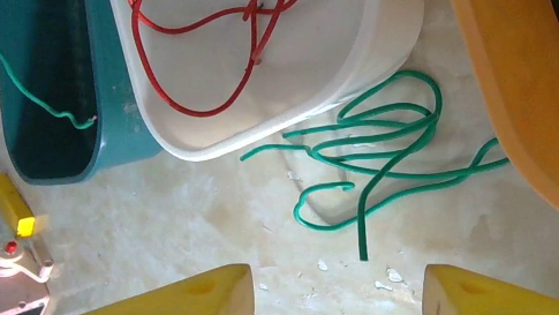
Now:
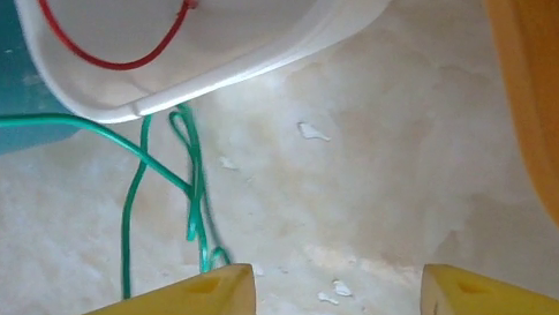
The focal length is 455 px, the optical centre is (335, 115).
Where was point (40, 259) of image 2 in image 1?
[143, 275]
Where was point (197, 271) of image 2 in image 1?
[273, 272]
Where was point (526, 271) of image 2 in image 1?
[545, 243]
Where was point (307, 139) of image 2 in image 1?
[356, 148]
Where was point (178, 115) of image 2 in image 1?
hidden
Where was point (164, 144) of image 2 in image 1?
[241, 166]
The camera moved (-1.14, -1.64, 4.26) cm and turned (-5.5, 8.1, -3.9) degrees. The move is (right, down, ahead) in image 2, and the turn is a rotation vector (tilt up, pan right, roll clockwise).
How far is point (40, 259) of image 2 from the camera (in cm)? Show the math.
In image 1: (143, 275)
Lens distortion: small
With the camera's turn undone = (143, 275) rotated by (5.5, -8.1, 3.9) degrees = (59, 221)
Disparity in y = 221 - 259 = -38 px
Pixels from centre = 221 - 115 = 106 px
Depth = (focal length * move down - pixels from centre * move ahead) / disparity = (455 * (-1.64) - 106 * 4.26) / (-38) = (-746.2 - 451.56) / (-38) = -1197.76 / (-38) = 31.5 cm
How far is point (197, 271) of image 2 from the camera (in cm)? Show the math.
In image 1: (273, 272)
Lens distortion: small
With the camera's turn undone = (273, 272) rotated by (5.5, -8.1, 3.9) degrees = (199, 222)
Disparity in y = 222 - 271 = -49 px
Pixels from centre = 222 - 115 = 107 px
Depth = (focal length * move down - pixels from centre * move ahead) / disparity = (455 * (-1.64) - 107 * 4.26) / (-49) = (-746.2 - 455.82) / (-49) = -1202.02 / (-49) = 24.5 cm
